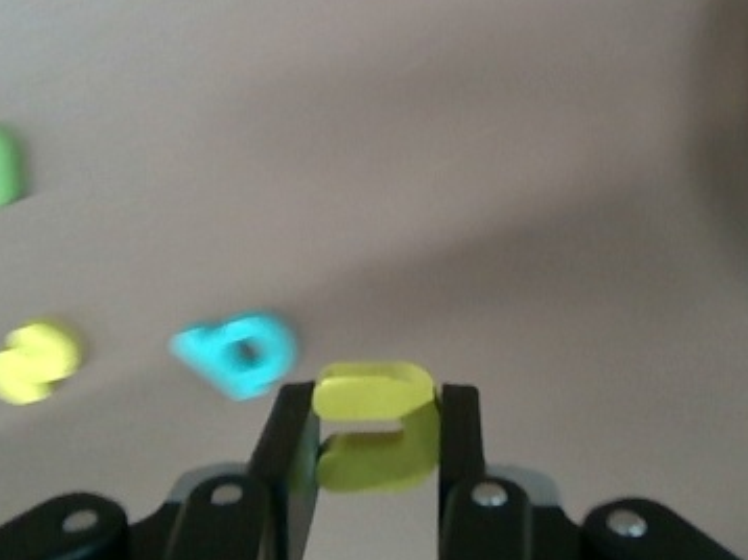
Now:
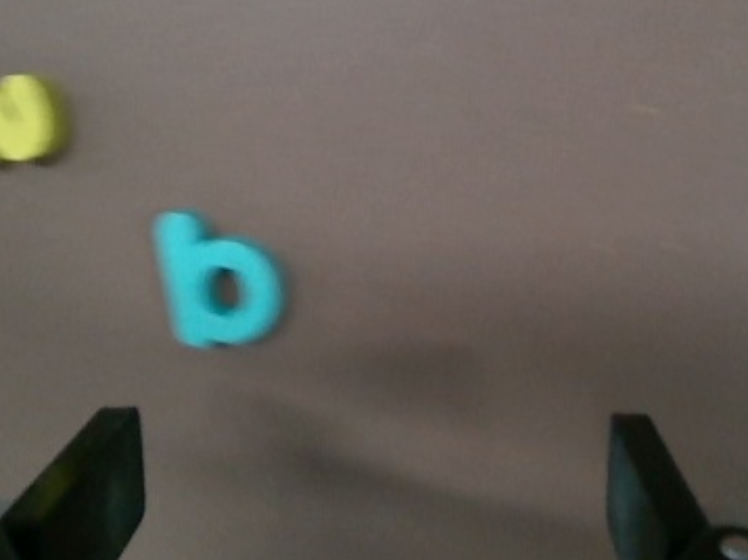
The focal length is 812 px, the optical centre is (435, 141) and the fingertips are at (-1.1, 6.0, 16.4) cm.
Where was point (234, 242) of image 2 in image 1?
[230, 322]
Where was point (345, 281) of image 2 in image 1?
[316, 292]
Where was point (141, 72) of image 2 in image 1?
[92, 267]
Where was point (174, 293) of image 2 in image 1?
[217, 375]
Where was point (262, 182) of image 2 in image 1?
[219, 275]
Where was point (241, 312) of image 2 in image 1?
[267, 357]
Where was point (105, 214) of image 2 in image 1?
[139, 364]
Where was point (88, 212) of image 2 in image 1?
[128, 370]
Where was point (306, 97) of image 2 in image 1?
[207, 206]
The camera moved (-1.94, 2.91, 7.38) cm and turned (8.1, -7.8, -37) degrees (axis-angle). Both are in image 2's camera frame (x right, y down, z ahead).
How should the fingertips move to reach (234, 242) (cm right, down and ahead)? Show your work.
Match in image 1: (230, 322)
Lens distortion: small
Corrected for the turn = (230, 322) rotated by (-8.1, 7.8, 37) degrees = (231, 303)
Parallax in y = 303 - 242 = 61 px
Pixels from centre = 303 - 141 = 162 px
Depth = (focal length · move down - pixels from centre · move ahead) / parallax = (812 · 2.91 - 162 · 7.38) / 61 = (2362.92 - 1195.56) / 61 = 1167.36 / 61 = 19.1 cm
Right of the camera = (x - centre x) · depth / focal length = (234 - 435) · 19.1 / 812 = -4.7 cm
Down from the camera = (y - centre y) · depth / focal length = (242 - 141) · 19.1 / 812 = 2.4 cm
From the fingertips = (right, down, depth) - fingertips = (-4.7, 2.4, 19.1) - (-1.1, 6.0, 16.4) = (-3.6, -3.6, 2.7) cm
Would the fingertips close on that exact spot? no
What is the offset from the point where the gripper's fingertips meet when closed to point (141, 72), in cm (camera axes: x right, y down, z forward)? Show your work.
Match in image 1: (92, 267)
Lens distortion: small
Corrected for the turn = (92, 267) rotated by (-8.1, 7.8, 37) degrees = (165, 178)
Parallax in y = 178 - 72 = 106 px
Pixels from centre = 178 - 141 = 37 px
Depth = (focal length · move down - pixels from centre · move ahead) / parallax = (812 · 2.91 - 37 · 7.38) / 106 = (2362.92 - 273.06) / 106 = 2089.86 / 106 = 19.7 cm
Right of the camera = (x - centre x) · depth / focal length = (141 - 435) · 19.7 / 812 = -7.1 cm
Down from the camera = (y - centre y) · depth / focal length = (72 - 141) · 19.7 / 812 = -1.7 cm
From the fingertips = (right, down, depth) - fingertips = (-7.1, -1.7, 19.7) - (-1.1, 6.0, 16.4) = (-6.0, -7.7, 3.3) cm
Would the fingertips close on that exact spot? no
